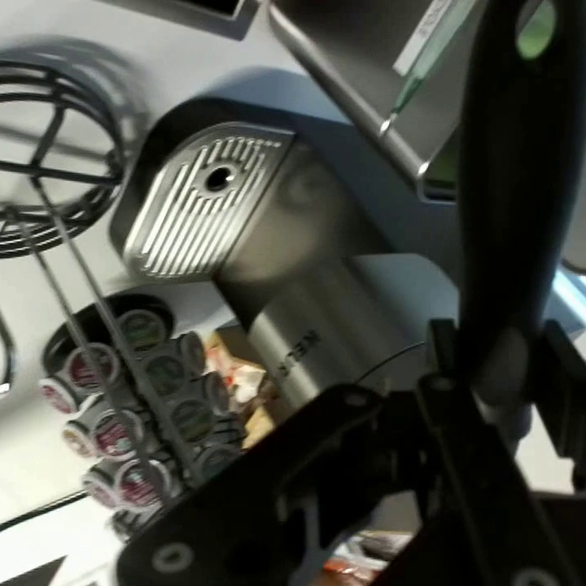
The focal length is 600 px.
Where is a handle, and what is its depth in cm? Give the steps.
Location: (528, 94)
Edges: (459, 184), (577, 194)
Apparent span = sqrt((577 - 459)**2 + (194 - 184)**2) = 118 px
Actual span ~ 2.8 cm
Distance from the camera = focal length * actual span / apparent span = 600 * 2.8 / 118 = 14.2 cm
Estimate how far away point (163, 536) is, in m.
0.084
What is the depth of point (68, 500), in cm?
98.4
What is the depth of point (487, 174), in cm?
14.0
